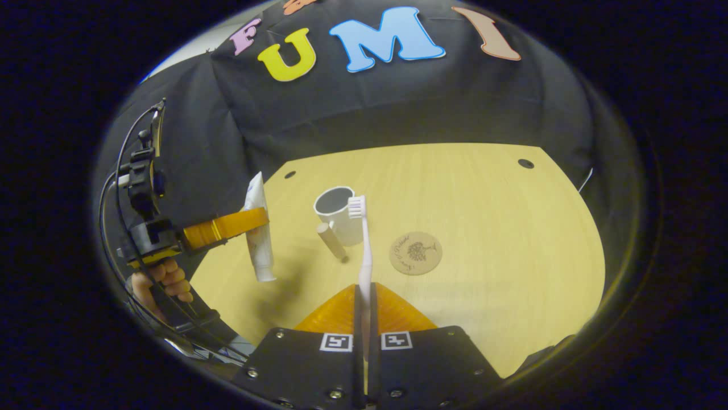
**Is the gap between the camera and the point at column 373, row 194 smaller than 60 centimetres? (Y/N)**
Y

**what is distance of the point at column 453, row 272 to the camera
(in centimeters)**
24.7

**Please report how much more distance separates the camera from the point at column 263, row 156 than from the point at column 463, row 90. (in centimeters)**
54.4

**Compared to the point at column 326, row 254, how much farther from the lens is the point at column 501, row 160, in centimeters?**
8.4

